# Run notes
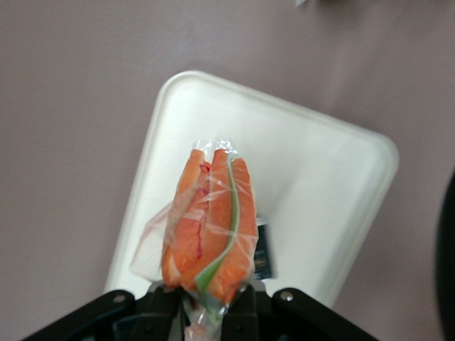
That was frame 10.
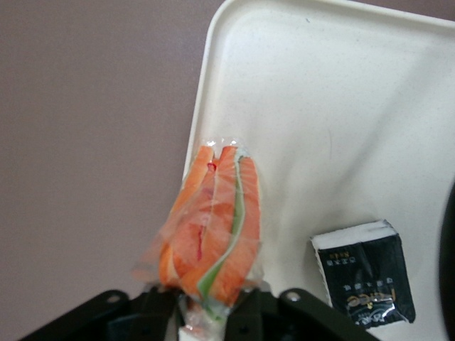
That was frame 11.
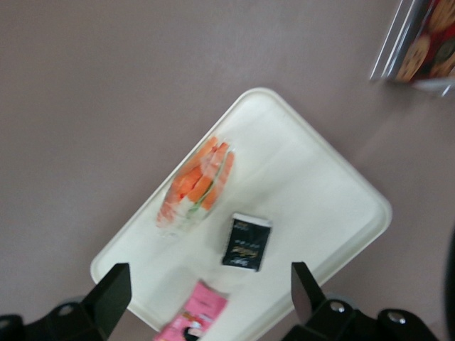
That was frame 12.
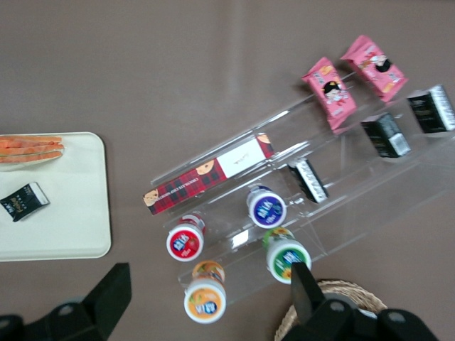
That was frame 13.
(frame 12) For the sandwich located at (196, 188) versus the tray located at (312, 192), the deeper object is the tray.
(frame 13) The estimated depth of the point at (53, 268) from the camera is 586 millimetres.
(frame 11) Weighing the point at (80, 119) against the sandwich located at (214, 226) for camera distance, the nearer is the sandwich located at (214, 226).
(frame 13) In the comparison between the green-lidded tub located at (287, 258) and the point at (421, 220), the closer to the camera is the green-lidded tub located at (287, 258).
